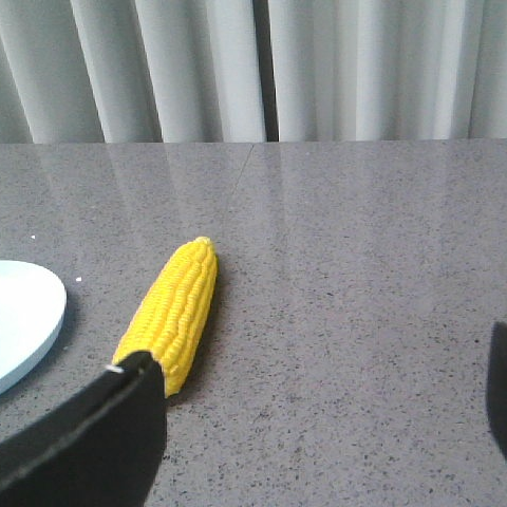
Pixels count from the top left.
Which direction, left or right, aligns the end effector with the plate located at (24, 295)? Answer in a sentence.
Measured against the claw, the plate lies left.
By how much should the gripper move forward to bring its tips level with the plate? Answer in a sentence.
The forward distance from the fingertips along the tool axis to the plate is 30.3 cm.
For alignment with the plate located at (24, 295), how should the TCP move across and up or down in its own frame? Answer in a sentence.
To line the gripper up with the plate located at (24, 295) in its own frame, it should move 25.6 cm to the left and 12.9 cm down.
